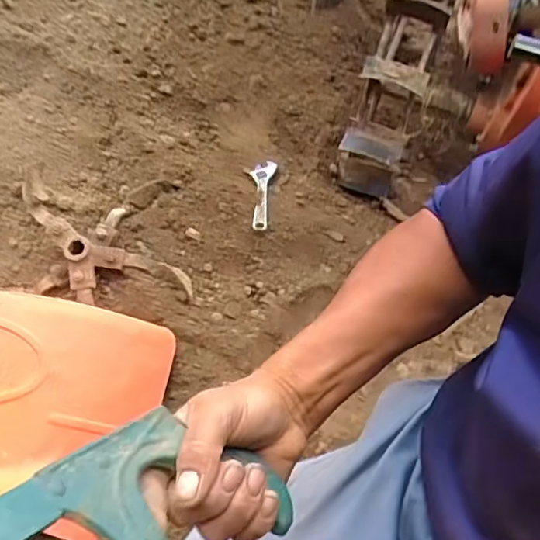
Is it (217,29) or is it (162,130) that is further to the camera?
(217,29)

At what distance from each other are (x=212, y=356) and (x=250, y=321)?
84 millimetres

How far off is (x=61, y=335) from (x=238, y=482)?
1.617 ft

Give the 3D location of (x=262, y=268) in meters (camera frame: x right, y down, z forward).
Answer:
(-0.012, -0.003, 0.900)

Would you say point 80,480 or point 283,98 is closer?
point 80,480

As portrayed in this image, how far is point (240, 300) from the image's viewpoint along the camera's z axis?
879mm

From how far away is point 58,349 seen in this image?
0.733 meters

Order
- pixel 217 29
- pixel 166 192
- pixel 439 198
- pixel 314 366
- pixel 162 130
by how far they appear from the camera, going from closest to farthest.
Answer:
pixel 314 366 < pixel 439 198 < pixel 166 192 < pixel 162 130 < pixel 217 29

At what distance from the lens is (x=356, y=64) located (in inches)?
45.72

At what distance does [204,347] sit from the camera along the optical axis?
0.828 meters

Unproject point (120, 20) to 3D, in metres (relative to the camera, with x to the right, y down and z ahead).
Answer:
(-0.348, -0.581, 1.273)

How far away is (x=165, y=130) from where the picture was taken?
1100mm

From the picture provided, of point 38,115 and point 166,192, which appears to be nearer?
point 166,192

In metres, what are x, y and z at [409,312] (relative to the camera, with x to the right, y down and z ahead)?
(0.111, 0.034, 0.435)

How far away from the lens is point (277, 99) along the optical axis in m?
1.085

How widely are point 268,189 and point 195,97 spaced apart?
0.966 ft

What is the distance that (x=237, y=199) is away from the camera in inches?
37.02

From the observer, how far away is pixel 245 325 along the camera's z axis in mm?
855

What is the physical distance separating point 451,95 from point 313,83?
264 millimetres

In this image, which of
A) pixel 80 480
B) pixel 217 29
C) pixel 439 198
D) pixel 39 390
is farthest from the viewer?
pixel 217 29

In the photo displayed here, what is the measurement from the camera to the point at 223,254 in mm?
933

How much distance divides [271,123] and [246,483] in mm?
847

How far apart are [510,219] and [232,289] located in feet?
1.979
